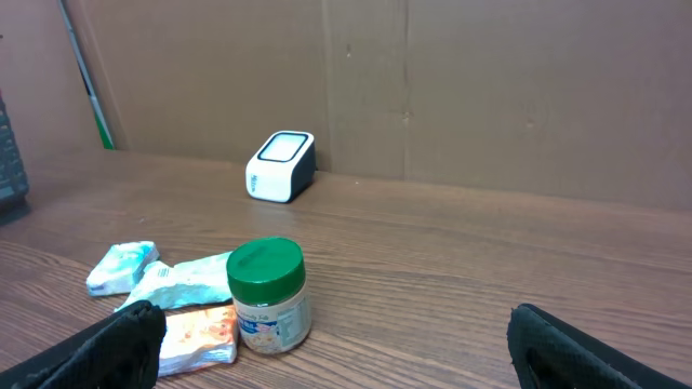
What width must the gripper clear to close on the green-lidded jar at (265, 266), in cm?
I'd say 6.0 centimeters.
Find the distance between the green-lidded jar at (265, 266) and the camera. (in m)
It's 0.292 meters away.
